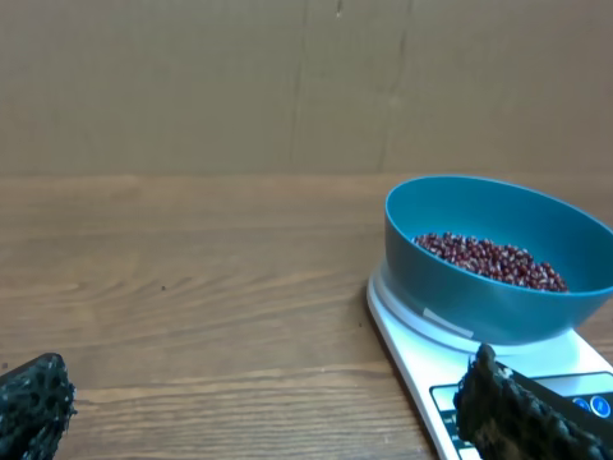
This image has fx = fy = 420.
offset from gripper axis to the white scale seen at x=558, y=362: 0.208 meters to the right / 0.147 meters down.
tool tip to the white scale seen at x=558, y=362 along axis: 0.159 meters.
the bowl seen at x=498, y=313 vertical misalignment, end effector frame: 0.088 meters down.
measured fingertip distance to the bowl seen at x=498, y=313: 0.216 meters.
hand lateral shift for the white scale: 0.208 meters to the right.
